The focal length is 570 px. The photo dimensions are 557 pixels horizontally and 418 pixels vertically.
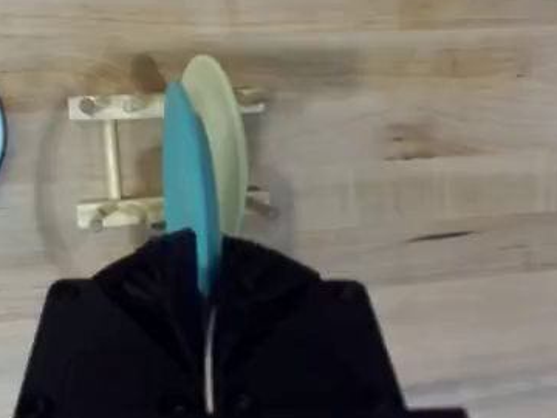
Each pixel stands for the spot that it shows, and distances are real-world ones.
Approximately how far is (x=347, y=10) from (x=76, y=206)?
22.8 cm

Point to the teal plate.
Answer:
(187, 183)

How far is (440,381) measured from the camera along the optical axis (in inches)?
17.84

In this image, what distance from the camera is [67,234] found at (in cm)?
36.0

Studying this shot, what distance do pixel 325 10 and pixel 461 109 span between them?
0.12 metres

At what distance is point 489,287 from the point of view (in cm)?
45.6

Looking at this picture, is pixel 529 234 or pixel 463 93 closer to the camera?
pixel 463 93

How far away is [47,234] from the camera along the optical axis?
0.36m

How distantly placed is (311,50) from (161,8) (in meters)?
0.11

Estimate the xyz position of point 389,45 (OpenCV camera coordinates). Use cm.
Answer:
(7.6, -11.5, 41.0)

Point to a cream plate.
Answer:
(225, 126)

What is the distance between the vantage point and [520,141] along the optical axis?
1.471 ft

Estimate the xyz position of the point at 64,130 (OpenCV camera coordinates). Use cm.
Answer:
(-13.9, -5.1, 35.3)

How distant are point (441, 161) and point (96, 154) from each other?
24.7cm

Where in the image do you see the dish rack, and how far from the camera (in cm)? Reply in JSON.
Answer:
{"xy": [115, 160], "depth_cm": 35.8}

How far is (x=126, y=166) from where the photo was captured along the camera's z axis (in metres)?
0.36

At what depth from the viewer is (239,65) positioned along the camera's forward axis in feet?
1.25

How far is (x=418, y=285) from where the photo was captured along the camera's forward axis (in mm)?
438

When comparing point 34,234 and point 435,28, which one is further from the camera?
point 435,28
